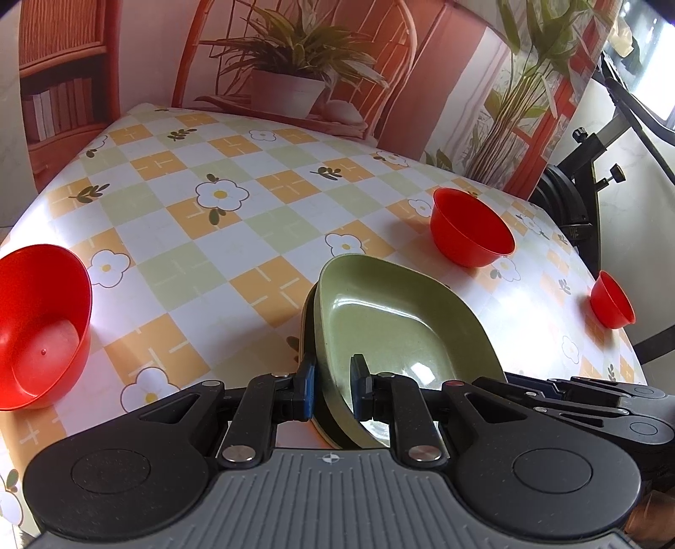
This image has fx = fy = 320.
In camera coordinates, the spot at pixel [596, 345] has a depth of 14.2 inches.
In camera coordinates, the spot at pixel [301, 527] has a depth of 1.6 inches.
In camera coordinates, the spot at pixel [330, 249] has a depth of 12.0 inches.
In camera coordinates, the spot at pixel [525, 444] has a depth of 2.2 inches.
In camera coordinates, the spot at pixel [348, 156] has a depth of 18.0 inches.
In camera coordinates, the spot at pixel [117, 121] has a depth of 14.3 inches.
